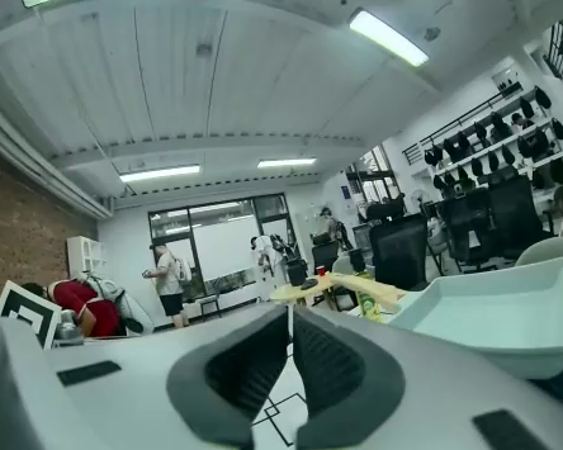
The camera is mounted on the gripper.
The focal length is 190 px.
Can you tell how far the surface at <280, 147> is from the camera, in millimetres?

It's 3046 millimetres away.

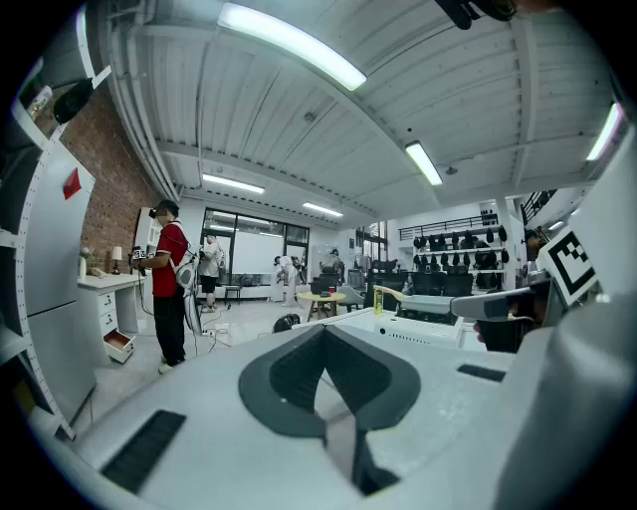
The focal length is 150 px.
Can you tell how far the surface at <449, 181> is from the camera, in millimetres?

It's 2390 millimetres away.

